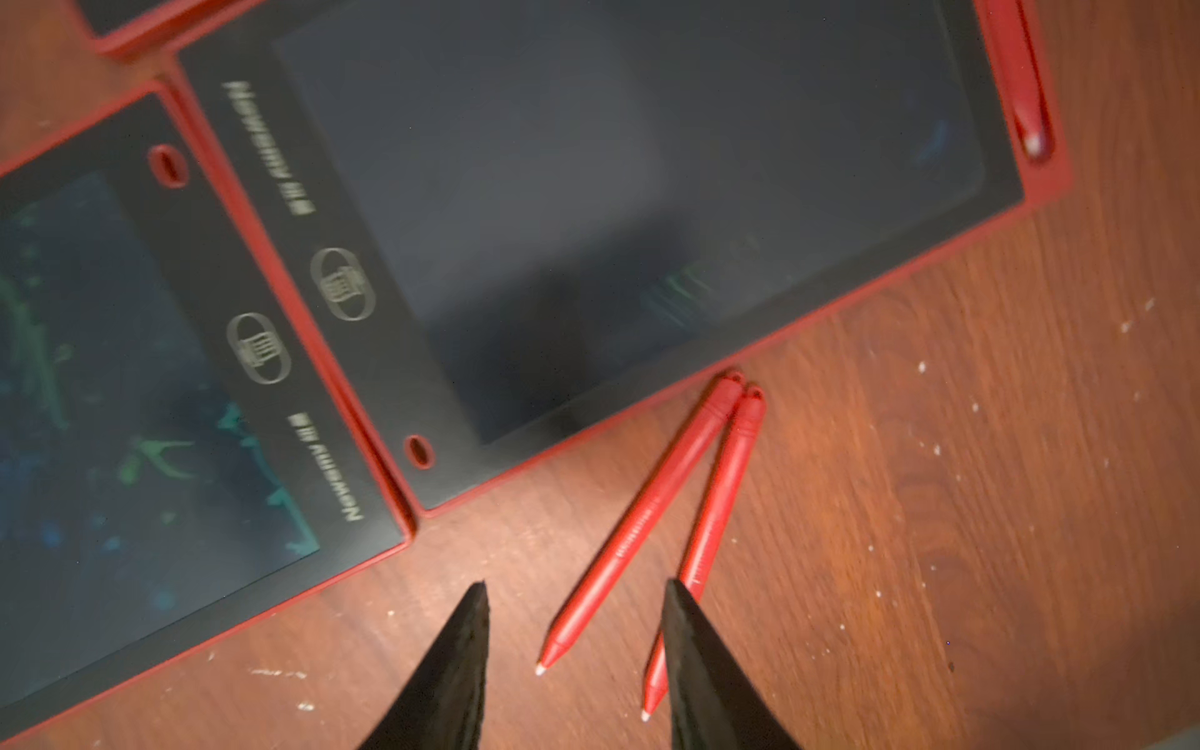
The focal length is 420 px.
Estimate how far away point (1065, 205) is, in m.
0.133
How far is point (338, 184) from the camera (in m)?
0.120
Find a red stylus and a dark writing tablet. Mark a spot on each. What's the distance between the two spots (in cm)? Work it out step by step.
Red stylus: pixel (710, 417), depth ≈ 13.4 cm
Dark writing tablet: pixel (194, 495), depth ≈ 13.1 cm
Difference across the image ≈ 16.3 cm
Depth difference = 13.4 − 13.1 = 0.3 cm
Distance = √(difference across the image² + depth difference²) = √(16.3² + 0.3²) = 16.3 cm
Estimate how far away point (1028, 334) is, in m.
0.139
